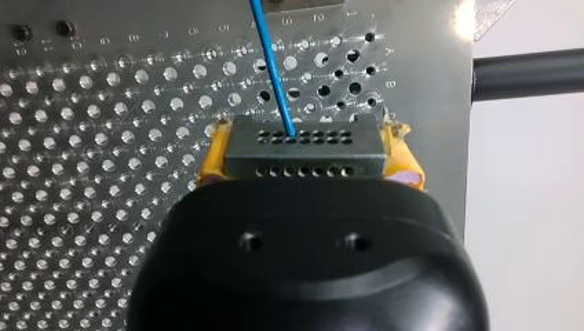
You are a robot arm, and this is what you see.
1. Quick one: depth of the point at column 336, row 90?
270 millimeters
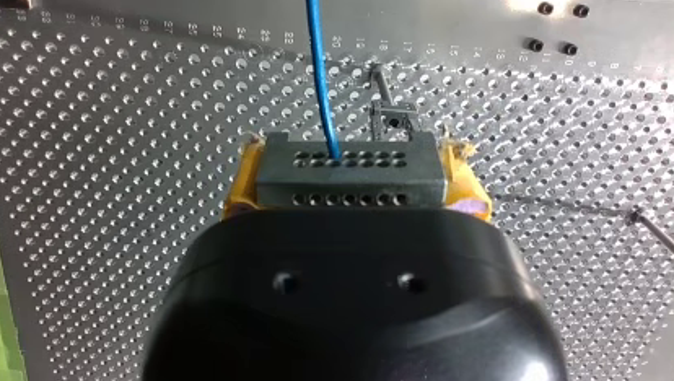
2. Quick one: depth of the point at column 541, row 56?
420 millimeters
